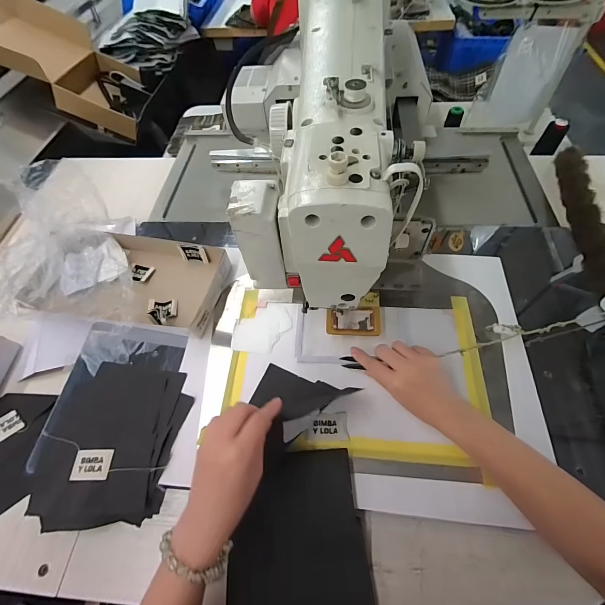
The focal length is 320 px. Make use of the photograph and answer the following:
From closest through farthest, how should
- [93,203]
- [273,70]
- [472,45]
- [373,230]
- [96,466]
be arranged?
[373,230] < [96,466] < [93,203] < [273,70] < [472,45]

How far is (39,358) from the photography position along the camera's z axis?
1.663 feet

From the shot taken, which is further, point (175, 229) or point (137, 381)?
point (175, 229)

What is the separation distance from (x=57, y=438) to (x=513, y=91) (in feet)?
3.940

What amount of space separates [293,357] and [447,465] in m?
0.240

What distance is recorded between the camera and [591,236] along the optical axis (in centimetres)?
56.4

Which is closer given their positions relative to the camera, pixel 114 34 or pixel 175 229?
pixel 175 229

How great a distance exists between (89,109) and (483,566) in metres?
1.577

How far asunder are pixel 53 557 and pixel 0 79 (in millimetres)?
1400

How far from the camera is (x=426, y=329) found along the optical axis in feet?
1.620

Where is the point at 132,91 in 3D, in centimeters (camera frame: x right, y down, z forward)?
(-68.2, -84.8, 127.1)

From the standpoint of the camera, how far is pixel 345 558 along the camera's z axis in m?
0.343

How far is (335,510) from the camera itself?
1.185 ft

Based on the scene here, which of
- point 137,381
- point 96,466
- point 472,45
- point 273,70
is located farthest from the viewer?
point 472,45

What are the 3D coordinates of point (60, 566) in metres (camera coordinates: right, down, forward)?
(-0.286, 0.313, 0.374)

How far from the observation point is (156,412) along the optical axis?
0.440 meters

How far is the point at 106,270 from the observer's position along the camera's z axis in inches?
22.41

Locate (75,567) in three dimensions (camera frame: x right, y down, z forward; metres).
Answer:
(-0.268, 0.313, 0.374)

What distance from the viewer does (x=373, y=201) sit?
0.890 feet

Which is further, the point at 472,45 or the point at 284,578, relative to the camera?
the point at 472,45

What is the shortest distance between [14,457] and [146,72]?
1.407 meters

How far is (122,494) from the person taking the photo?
1.284 ft

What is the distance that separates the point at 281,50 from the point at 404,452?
0.983 metres
